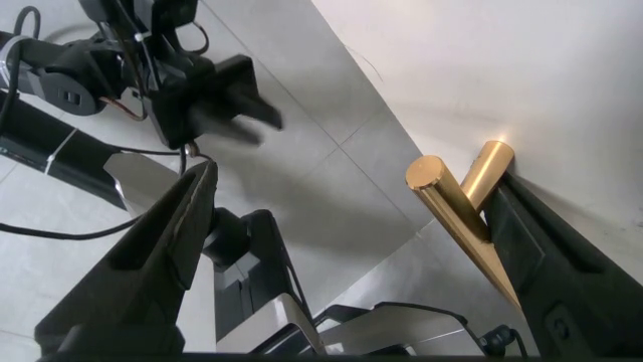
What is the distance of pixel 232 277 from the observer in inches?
28.05
